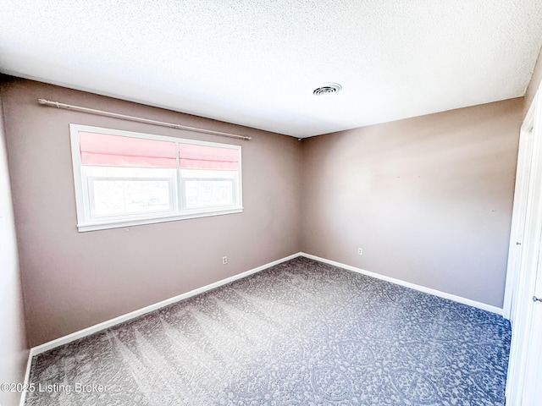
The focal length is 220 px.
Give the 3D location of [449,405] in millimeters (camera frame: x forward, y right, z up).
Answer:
(1442, 1178, -1340)

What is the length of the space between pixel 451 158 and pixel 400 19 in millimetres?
2163

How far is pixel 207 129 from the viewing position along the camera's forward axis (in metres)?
2.96

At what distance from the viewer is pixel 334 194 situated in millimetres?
3873

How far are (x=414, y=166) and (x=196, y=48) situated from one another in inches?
115

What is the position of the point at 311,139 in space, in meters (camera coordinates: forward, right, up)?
(4.15, 0.77, 1.22)

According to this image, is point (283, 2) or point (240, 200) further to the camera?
point (240, 200)

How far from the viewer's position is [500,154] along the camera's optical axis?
238 cm

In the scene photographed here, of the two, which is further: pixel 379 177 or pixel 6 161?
pixel 379 177

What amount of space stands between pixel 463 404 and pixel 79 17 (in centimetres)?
328

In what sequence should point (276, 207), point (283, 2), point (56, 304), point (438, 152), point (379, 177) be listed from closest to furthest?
point (283, 2) < point (56, 304) < point (438, 152) < point (379, 177) < point (276, 207)

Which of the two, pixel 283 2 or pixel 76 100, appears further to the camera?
pixel 76 100

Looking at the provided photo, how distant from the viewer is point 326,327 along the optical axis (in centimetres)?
227

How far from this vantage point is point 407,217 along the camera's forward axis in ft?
10.1

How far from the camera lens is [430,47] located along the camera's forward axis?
4.66ft

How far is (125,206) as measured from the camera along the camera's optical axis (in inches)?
94.9

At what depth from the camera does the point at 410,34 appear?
50.9 inches

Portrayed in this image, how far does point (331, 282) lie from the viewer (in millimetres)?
3285

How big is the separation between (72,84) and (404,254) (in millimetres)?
4239

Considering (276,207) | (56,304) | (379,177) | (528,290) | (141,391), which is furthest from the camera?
(276,207)

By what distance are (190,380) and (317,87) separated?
266 cm

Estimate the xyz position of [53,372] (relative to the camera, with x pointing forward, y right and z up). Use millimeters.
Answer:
(1736, -1728, -1351)

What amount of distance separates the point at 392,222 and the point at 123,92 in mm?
3662
